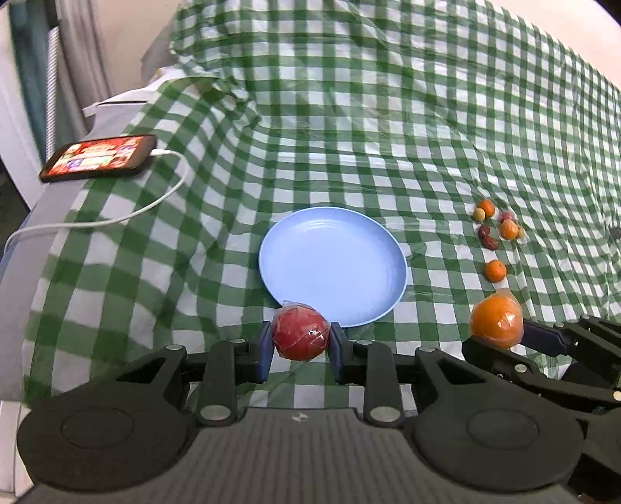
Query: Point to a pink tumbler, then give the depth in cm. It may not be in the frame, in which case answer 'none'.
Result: none
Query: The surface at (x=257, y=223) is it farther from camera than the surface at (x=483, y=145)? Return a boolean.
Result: False
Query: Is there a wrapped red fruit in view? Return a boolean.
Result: True
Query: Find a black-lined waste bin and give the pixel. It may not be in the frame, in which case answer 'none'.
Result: none
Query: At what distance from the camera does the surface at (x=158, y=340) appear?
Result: Close to 22.9 centimetres.
